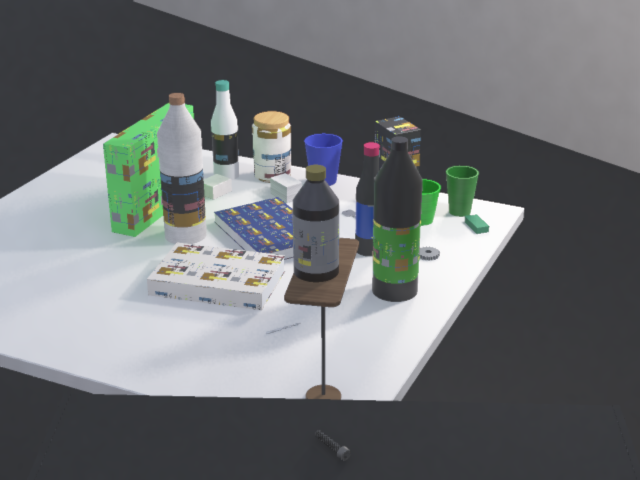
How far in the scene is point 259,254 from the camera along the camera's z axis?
2.154 m

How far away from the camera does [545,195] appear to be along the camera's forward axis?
4.415 metres

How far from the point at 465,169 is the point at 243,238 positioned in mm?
520

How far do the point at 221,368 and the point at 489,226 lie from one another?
733 mm

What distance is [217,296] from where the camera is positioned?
204.4 cm

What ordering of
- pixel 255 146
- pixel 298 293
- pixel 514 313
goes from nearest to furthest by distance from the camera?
pixel 298 293 → pixel 255 146 → pixel 514 313

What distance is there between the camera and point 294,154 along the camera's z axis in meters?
4.804

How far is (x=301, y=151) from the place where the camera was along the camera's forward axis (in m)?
4.834

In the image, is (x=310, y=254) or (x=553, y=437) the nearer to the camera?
(x=553, y=437)

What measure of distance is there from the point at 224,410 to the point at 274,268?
985 millimetres

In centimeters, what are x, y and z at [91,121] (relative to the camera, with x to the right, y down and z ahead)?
(-108.1, -56.1, 517.0)

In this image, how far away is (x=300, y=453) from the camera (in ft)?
3.486

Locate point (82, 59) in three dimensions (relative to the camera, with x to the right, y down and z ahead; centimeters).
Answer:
(-130.7, -99.3, 601.2)

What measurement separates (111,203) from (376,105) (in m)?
3.198

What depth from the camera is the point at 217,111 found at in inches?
98.19

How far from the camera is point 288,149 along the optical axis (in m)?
2.527

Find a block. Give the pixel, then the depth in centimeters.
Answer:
(284,187), 243.7 centimeters

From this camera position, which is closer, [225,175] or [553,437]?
[553,437]

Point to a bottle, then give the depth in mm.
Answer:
(397, 226), 1986 mm
